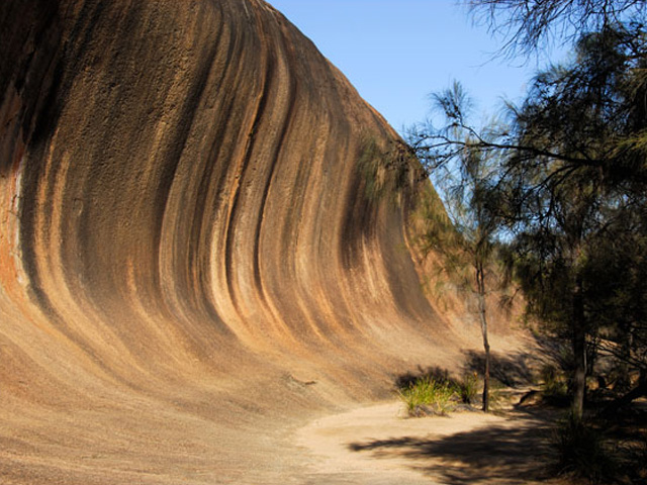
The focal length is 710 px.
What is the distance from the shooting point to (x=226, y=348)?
15242mm

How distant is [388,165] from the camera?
5945 millimetres

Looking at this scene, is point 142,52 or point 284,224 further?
point 284,224

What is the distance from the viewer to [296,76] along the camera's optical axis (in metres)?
19.8

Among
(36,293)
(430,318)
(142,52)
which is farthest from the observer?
(430,318)

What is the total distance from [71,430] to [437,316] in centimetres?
1956

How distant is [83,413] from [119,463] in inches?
98.9

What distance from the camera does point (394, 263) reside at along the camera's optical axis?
25.1 metres

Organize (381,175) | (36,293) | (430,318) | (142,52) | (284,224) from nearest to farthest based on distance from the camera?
1. (381,175)
2. (36,293)
3. (142,52)
4. (284,224)
5. (430,318)

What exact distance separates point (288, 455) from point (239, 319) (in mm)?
8335

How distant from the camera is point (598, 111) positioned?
5.24m

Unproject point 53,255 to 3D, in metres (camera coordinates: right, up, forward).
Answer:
(-4.93, -0.23, 12.91)

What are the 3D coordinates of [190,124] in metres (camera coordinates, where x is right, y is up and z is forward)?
(-2.99, 2.65, 15.94)

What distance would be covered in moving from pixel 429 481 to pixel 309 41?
58.0 ft

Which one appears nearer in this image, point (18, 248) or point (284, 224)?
point (18, 248)

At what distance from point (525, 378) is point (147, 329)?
14351mm

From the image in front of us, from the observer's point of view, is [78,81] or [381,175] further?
[78,81]

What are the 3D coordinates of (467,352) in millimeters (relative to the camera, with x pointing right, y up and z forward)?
(4867, -3706, 23906)

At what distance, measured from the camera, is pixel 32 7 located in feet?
40.8

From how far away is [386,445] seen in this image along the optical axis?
9.79 m

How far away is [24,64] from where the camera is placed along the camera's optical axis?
12.5m

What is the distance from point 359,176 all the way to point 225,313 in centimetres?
752

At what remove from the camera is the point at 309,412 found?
550 inches
